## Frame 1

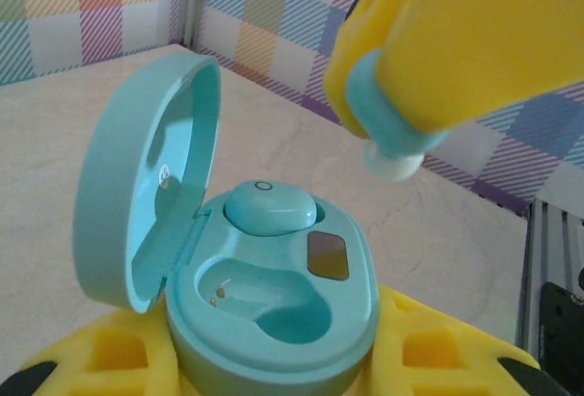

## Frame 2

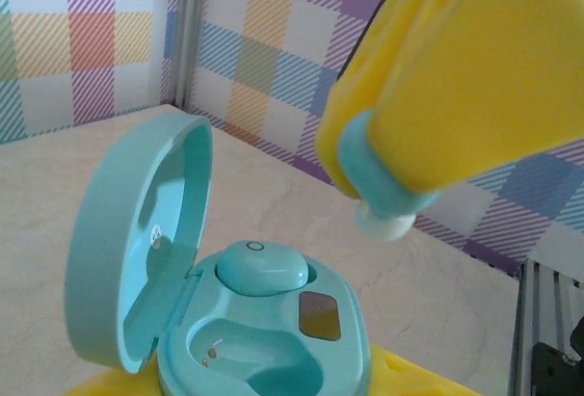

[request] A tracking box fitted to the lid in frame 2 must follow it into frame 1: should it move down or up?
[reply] up
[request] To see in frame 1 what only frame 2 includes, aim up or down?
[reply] up
